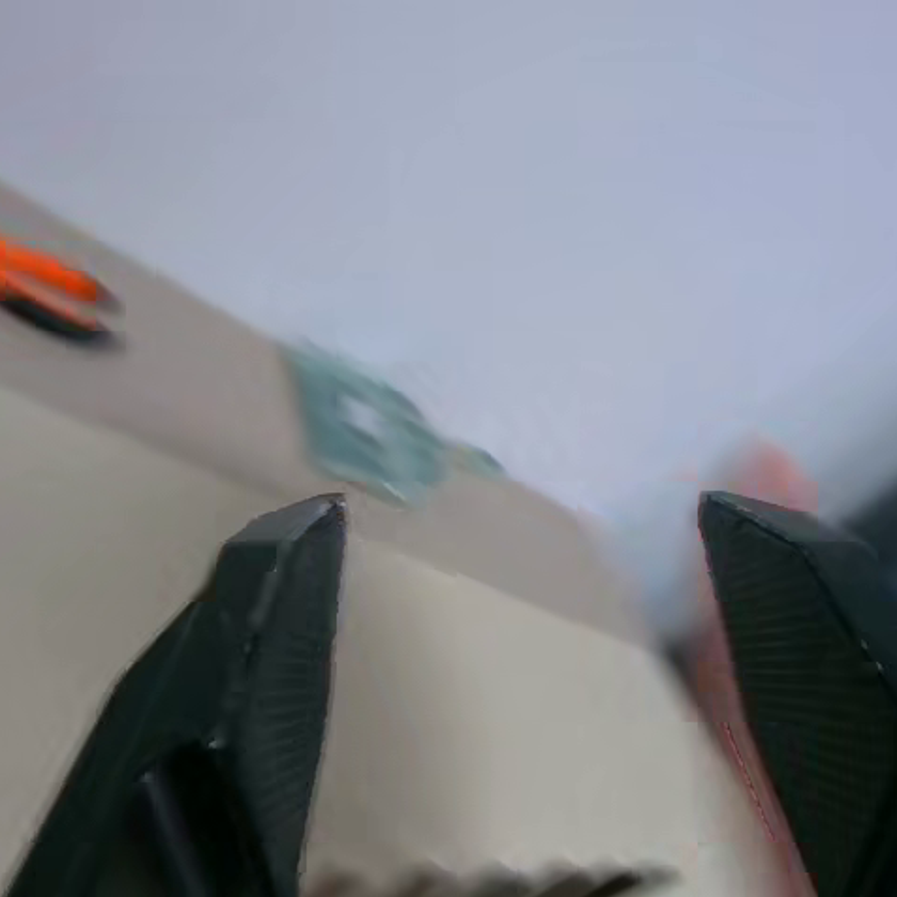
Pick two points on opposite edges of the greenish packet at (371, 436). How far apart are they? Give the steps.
True size ~ 13.5 cm
Edges: (296, 391), (441, 478)
Size in pixels = sqrt((441 - 296)**2 + (478 - 391)**2) = 169 px
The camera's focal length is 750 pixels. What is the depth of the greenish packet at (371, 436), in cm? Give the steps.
Depth = focal length * true size / size in pixels = 750 * 13.5 / 169 = 59.9 cm
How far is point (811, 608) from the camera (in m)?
0.07
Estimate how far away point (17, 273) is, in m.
0.41
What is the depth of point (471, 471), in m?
0.74
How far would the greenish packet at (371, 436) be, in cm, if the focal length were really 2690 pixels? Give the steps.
Depth = focal length * true size / size in pixels = 2690 * 13.5 / 169 = 214.9 cm
